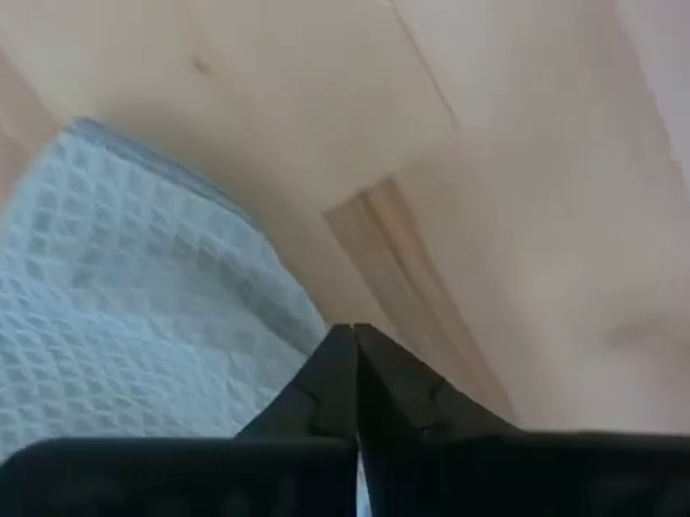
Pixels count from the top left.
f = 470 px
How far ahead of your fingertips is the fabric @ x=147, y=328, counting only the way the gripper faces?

roughly 2.3 cm

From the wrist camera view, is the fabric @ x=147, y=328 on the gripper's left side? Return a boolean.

true

